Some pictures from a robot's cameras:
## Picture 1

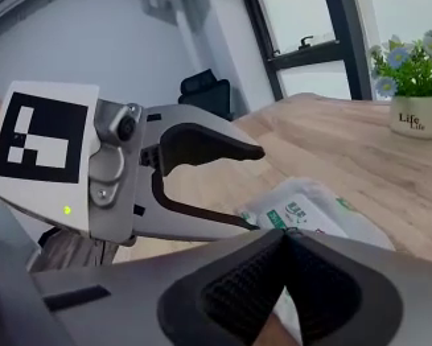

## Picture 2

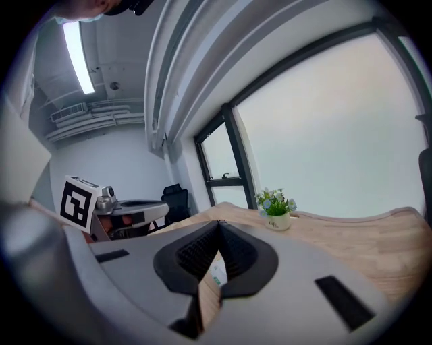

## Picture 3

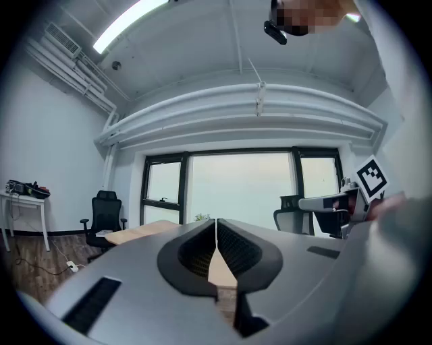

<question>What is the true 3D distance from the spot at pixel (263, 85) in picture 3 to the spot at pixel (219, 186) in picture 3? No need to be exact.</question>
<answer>around 51 inches</answer>
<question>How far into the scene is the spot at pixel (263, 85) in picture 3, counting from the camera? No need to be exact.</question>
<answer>around 26 inches</answer>
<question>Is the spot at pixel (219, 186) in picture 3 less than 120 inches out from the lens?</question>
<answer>yes</answer>
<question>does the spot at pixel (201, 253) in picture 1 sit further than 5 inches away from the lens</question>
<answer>no</answer>
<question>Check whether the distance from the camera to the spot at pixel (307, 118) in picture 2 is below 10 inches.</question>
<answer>no</answer>
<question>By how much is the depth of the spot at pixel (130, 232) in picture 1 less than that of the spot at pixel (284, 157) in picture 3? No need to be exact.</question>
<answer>47 inches</answer>
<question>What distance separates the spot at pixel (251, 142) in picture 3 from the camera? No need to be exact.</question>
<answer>around 49 inches</answer>
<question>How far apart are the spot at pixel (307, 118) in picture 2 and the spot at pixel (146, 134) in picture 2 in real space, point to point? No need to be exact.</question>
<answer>around 85 inches</answer>
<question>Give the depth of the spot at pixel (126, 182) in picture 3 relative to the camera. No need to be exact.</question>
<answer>around 59 inches</answer>
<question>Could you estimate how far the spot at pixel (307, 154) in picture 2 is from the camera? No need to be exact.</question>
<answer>around 24 inches</answer>
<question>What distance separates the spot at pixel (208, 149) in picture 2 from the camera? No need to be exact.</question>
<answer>around 67 inches</answer>
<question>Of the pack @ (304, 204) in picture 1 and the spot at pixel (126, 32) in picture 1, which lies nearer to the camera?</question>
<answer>the pack @ (304, 204) in picture 1</answer>
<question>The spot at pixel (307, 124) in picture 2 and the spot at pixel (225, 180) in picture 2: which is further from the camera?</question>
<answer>the spot at pixel (225, 180) in picture 2</answer>
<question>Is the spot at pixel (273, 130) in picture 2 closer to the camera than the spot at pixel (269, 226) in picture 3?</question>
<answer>yes</answer>
